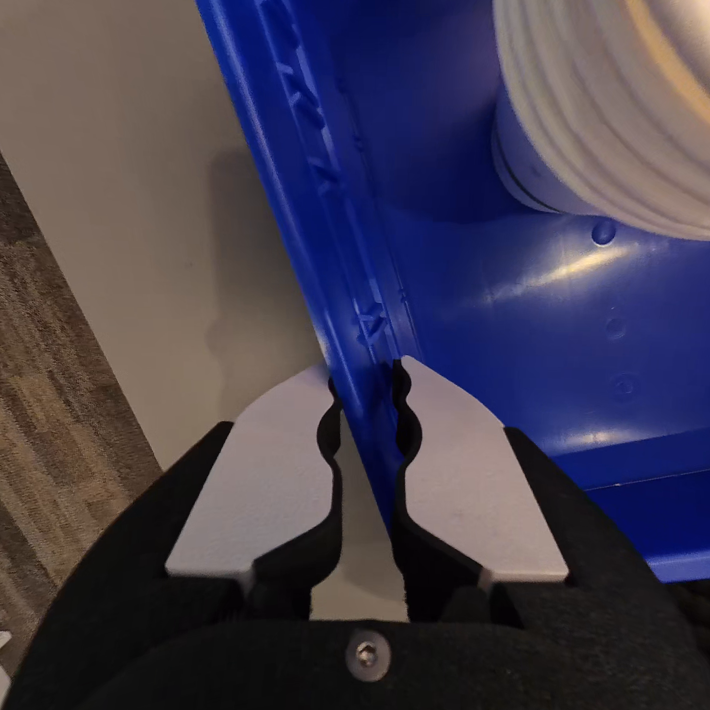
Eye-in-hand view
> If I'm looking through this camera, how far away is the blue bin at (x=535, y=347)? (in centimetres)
Close to 18.5 cm.
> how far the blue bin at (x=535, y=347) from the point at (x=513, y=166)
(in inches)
About 3.2 in apart.
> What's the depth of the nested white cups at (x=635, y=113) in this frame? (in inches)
2.2 in or so.
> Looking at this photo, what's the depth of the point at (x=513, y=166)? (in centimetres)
Estimated at 14.9 cm.
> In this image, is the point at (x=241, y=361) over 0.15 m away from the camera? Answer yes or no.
yes
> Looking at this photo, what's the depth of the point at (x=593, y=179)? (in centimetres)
Approximately 7.4 cm.
